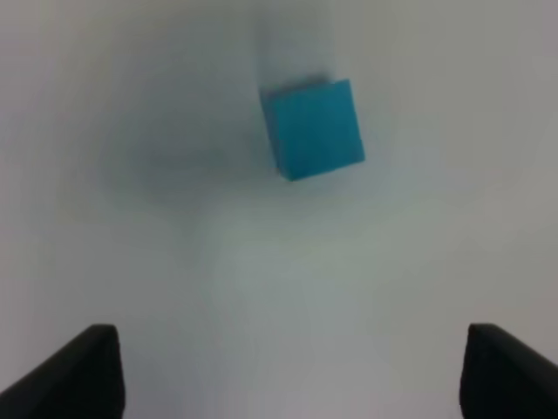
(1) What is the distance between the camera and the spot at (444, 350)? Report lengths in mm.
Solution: approximately 347 millimetres
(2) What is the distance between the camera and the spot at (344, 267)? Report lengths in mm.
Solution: approximately 325 millimetres
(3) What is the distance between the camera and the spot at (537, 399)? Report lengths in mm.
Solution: approximately 93 millimetres
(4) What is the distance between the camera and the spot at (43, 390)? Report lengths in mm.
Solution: approximately 90 millimetres
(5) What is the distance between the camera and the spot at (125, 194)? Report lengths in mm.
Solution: approximately 295 millimetres
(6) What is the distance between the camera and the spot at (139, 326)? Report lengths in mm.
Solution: approximately 309 millimetres
